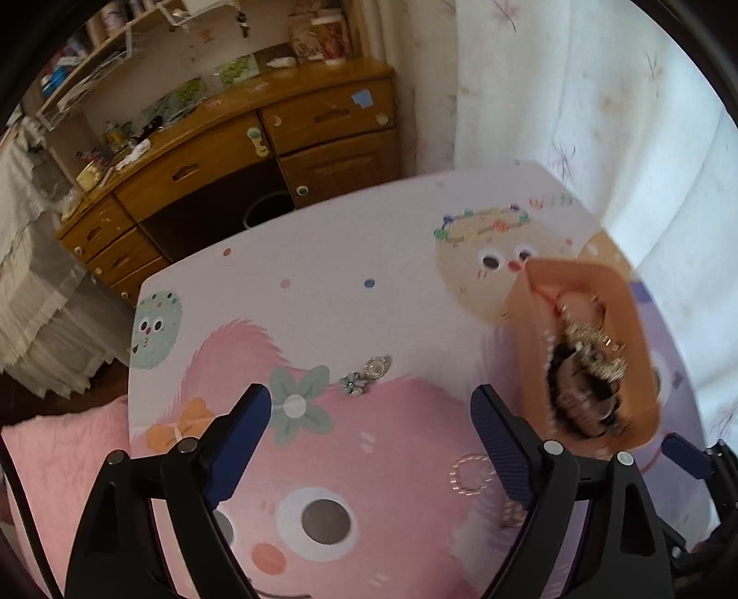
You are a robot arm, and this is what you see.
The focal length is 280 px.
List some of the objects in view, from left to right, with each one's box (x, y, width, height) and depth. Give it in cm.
1. wooden desk: [58, 58, 342, 247]; 63.0 cm
2. silver flower jewelry: [338, 356, 53, 40]; 23.5 cm
3. gold bracelet: [565, 323, 62, 60]; 19.9 cm

